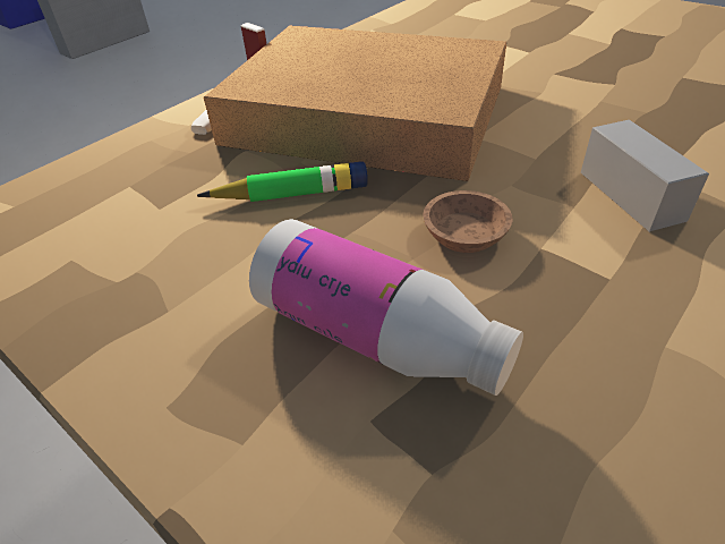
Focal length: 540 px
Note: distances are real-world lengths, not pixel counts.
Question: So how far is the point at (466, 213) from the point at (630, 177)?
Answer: Approximately 10.2 cm

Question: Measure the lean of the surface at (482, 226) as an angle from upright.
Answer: Approximately 90 degrees

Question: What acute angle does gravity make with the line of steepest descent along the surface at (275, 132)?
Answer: Approximately 0 degrees

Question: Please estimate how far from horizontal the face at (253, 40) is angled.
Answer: Approximately 89 degrees

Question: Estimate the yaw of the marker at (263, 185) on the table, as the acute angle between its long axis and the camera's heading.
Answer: Approximately 83 degrees

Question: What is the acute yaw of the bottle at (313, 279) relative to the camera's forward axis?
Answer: Approximately 54 degrees

